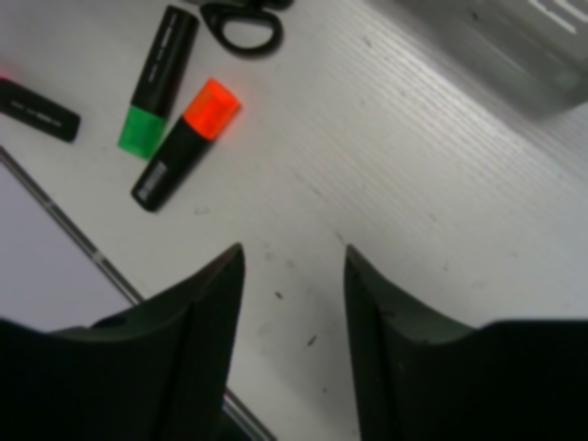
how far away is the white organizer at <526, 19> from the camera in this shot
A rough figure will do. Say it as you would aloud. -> nineteen centimetres
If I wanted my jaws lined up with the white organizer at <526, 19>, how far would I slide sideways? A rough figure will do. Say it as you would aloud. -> eleven centimetres right
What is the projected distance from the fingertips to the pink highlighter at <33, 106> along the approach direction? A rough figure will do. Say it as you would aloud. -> seventeen centimetres
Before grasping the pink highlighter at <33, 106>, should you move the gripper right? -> no
